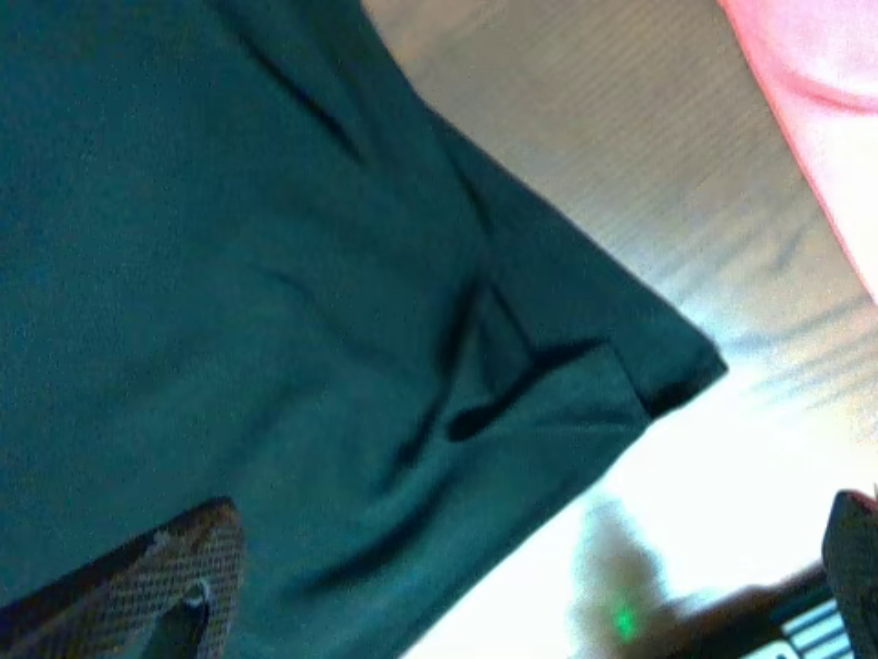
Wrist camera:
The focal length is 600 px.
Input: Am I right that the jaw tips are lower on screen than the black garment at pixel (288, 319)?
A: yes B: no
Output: A
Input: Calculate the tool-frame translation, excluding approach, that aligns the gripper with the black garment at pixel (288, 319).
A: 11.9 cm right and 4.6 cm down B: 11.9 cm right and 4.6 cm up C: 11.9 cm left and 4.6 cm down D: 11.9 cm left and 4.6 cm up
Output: C
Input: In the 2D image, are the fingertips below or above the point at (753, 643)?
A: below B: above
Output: B
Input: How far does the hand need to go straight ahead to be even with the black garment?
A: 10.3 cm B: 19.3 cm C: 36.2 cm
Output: B
